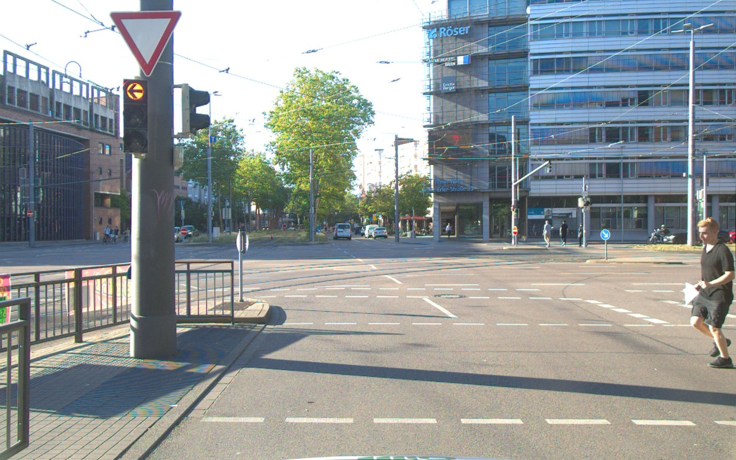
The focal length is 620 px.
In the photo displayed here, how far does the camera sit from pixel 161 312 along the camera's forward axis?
7.33 metres

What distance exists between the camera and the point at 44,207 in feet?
226

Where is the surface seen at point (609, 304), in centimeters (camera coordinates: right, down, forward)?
(493, 155, 1296)

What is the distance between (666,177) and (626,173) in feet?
12.6

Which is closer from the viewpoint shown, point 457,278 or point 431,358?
point 431,358

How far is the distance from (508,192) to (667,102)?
16901mm

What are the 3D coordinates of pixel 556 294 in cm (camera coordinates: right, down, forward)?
(432, 154, 1469)

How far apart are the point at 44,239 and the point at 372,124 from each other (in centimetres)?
3912

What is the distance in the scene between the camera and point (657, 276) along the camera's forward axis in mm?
19266

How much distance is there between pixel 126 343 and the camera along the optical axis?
8.20 meters

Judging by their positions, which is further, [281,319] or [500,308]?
[500,308]

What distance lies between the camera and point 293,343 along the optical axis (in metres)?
8.35

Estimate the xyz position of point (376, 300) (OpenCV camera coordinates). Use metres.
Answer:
(0.05, 1.51, 13.19)

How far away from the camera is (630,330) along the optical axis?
956 centimetres

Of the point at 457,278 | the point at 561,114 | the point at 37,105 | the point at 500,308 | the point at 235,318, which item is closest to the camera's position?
the point at 235,318

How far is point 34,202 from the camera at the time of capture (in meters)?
59.5

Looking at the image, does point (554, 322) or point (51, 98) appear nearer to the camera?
point (554, 322)

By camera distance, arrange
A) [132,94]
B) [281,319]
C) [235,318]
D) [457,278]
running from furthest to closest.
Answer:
[457,278]
[281,319]
[235,318]
[132,94]

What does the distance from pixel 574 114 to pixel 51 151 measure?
56.7m

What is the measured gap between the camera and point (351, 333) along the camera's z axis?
915cm

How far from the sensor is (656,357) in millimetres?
7560

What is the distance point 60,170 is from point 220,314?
70678 millimetres

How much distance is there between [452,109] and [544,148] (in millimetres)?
10335
